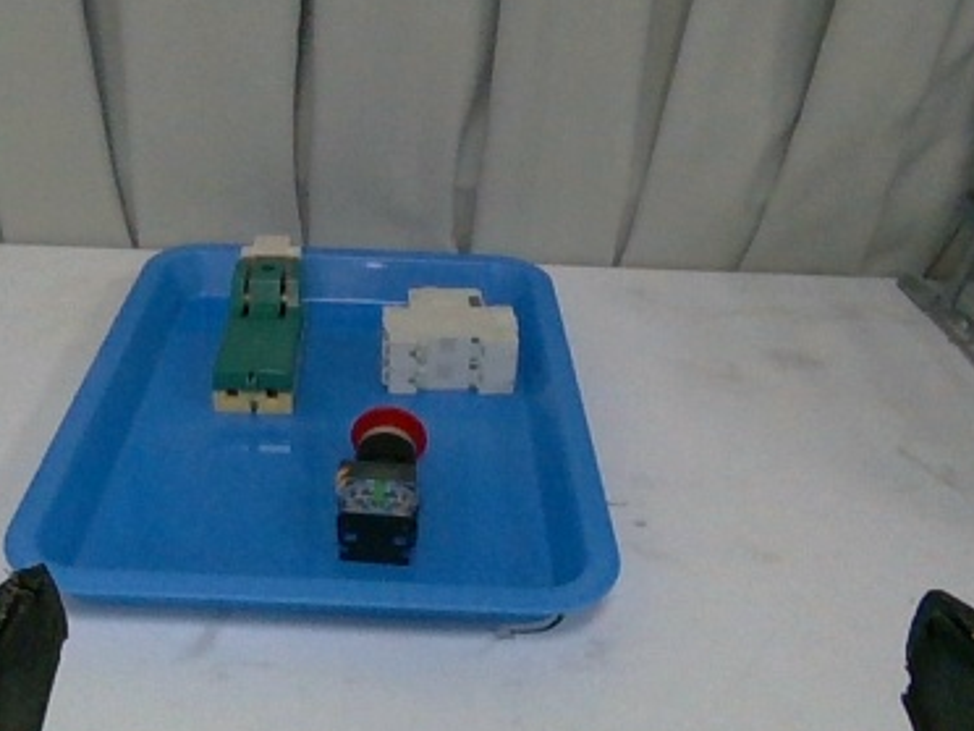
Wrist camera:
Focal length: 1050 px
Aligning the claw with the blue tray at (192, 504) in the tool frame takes 9.8 cm left and 25.1 cm down.
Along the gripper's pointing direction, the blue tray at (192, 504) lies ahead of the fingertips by 33.5 cm.
